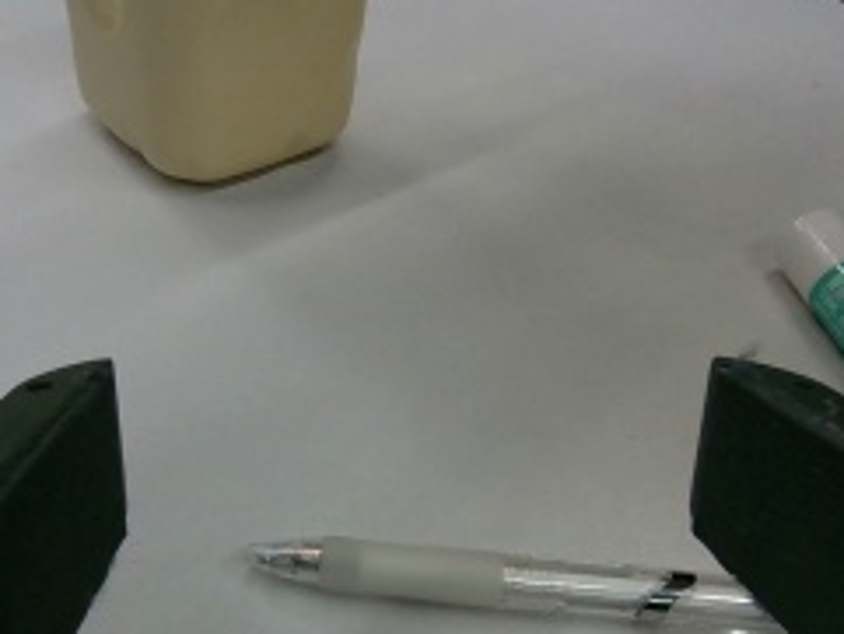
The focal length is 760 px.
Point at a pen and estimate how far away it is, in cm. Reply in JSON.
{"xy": [485, 579], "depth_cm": 16.1}
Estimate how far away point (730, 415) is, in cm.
9.0
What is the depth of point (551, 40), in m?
0.404
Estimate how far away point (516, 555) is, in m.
0.175
